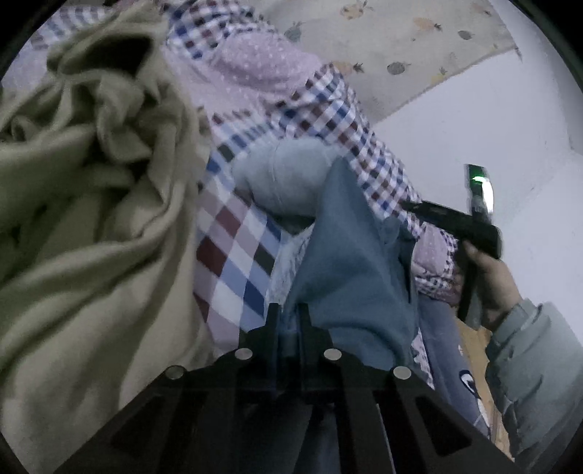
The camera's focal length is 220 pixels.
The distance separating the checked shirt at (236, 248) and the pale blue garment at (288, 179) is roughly 8.7 cm.
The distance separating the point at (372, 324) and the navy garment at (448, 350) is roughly 95.5 cm.
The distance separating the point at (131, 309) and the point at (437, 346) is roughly 106.0 cm.
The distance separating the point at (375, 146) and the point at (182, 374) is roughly 68.4 cm.
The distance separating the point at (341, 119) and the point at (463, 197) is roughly 112.0 cm.
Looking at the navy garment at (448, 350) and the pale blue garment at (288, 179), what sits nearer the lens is the pale blue garment.
